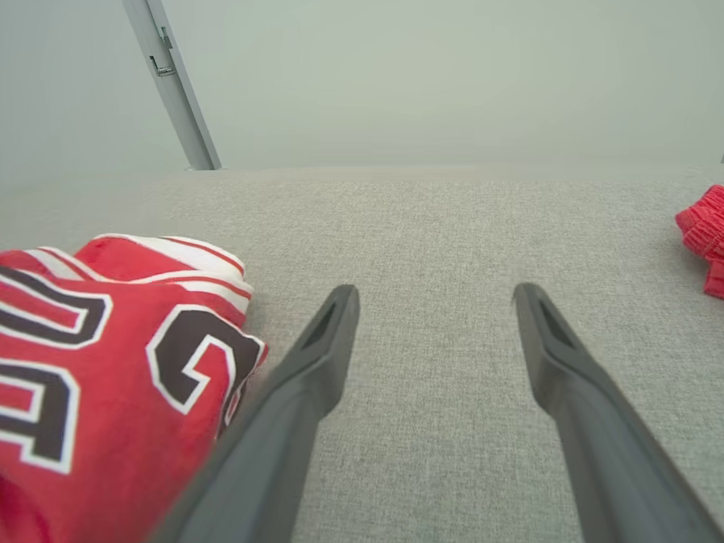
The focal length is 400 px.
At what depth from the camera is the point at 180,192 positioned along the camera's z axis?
1.378 feet

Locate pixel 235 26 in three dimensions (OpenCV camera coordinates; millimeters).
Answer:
(-199, -390, 651)

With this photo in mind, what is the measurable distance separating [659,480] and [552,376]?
25mm

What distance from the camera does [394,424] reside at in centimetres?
18.1

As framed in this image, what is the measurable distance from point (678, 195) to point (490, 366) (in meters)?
0.235

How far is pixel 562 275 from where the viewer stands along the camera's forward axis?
233 mm

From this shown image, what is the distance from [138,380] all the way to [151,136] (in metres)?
0.814

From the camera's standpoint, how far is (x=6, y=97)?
83.1 cm

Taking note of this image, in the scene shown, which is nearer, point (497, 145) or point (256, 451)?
point (256, 451)

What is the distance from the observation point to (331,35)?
61.9 centimetres

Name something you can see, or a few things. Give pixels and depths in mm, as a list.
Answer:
- garment (27, 362): 123 mm

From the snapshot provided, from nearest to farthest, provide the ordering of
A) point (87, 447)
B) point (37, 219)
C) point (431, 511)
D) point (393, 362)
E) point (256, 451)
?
point (256, 451) < point (87, 447) < point (431, 511) < point (393, 362) < point (37, 219)

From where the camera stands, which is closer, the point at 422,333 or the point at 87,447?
the point at 87,447

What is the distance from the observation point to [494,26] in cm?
54.7

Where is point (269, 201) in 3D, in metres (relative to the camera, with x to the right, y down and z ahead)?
(-0.082, -0.064, 0.376)

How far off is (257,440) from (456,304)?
175mm

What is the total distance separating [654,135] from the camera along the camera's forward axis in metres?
0.571

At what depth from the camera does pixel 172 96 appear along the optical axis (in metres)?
0.757
